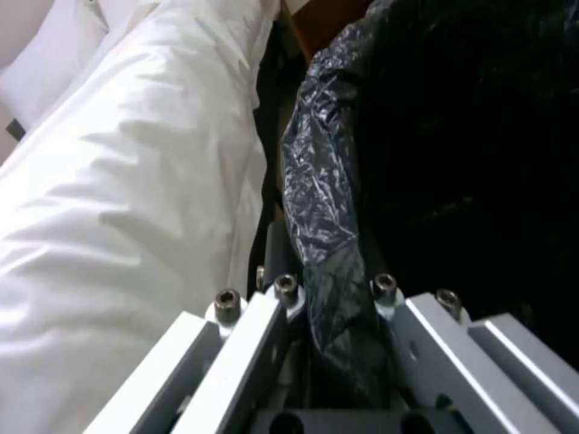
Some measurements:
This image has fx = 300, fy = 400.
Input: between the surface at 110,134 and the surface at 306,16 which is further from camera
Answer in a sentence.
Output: The surface at 306,16 is farther.
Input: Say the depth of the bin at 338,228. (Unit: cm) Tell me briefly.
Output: Around 10.0 centimetres.
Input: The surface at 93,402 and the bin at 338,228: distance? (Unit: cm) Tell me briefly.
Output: About 20.3 centimetres, straight-line.
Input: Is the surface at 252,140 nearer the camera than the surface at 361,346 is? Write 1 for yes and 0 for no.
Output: 0
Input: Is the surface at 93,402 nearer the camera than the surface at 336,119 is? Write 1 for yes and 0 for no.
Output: 0
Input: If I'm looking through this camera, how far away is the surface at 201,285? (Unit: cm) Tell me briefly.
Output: Estimated at 32.3 centimetres.
